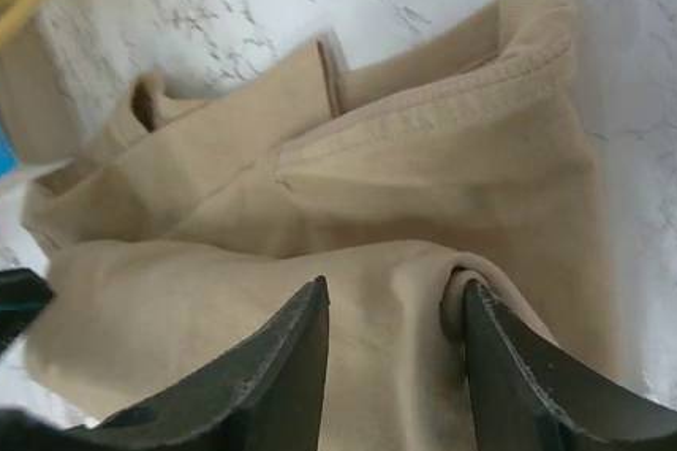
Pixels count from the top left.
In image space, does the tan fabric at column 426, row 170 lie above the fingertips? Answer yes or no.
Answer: Yes
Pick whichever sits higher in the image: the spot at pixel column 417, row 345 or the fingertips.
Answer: The fingertips
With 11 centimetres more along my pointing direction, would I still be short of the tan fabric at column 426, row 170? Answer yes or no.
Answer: No
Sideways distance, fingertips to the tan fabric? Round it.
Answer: Right 1 centimetre
